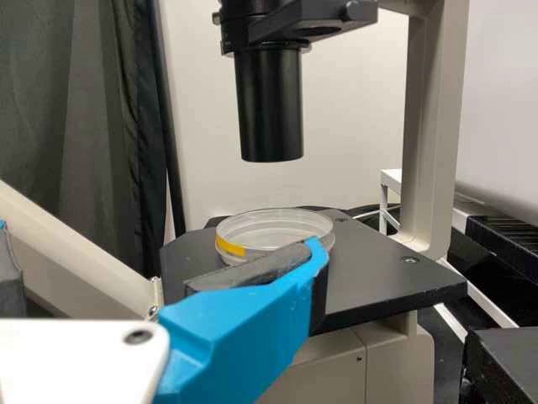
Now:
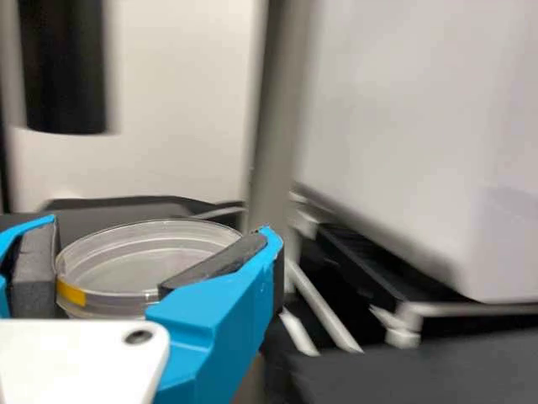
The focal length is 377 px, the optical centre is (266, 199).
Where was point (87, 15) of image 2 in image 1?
[283, 77]
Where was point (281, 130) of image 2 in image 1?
[432, 134]
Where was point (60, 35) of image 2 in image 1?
[268, 95]
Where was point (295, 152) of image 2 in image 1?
[448, 151]
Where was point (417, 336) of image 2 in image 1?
out of view
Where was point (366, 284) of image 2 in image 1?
[536, 272]
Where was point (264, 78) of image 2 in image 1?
[410, 90]
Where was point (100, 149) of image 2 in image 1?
[246, 171]
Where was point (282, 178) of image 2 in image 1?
[438, 176]
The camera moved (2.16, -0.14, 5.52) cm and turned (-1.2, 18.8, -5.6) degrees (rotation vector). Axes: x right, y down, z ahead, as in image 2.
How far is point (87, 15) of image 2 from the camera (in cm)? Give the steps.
Same point in image 1: (283, 77)
Lens distortion: small
With the camera's turn undone = (283, 77) rotated by (1.2, -18.8, 5.6) degrees = (169, 60)
Parallax in x = 169 - 87 = 82 px
Pixels from centre = 169 - 266 = -97 px
Depth = (focal length · move right - pixels from centre · move ahead) / parallax = (377 · 2.16 - (-97) · 5.52) / 82 = (814.32 - (-535.44)) / 82 = 1349.76 / 82 = 16.5 cm
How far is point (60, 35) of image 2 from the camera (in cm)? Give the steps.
Same point in image 1: (268, 95)
Lens distortion: small
With the camera's turn undone = (268, 95) rotated by (1.2, -18.8, 5.6) degrees = (151, 75)
Parallax in x = 151 - 60 = 91 px
Pixels from centre = 151 - 266 = -115 px
Depth = (focal length · move right - pixels from centre · move ahead) / parallax = (377 · 2.16 - (-115) · 5.52) / 91 = (814.32 - (-634.8)) / 91 = 1449.12 / 91 = 15.9 cm
